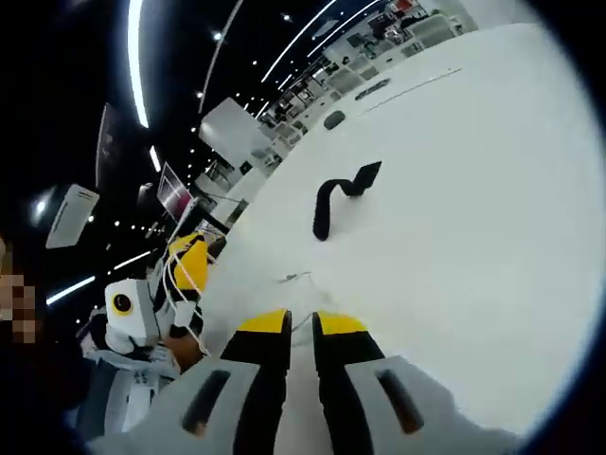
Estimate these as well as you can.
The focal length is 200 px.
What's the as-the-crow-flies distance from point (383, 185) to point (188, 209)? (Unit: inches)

33 inches.

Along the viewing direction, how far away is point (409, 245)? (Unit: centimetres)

12 centimetres.

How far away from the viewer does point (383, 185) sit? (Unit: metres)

0.19 metres.

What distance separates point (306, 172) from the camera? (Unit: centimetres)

43 centimetres.

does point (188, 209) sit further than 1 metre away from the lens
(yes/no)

No.

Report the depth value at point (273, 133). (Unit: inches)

140 inches.

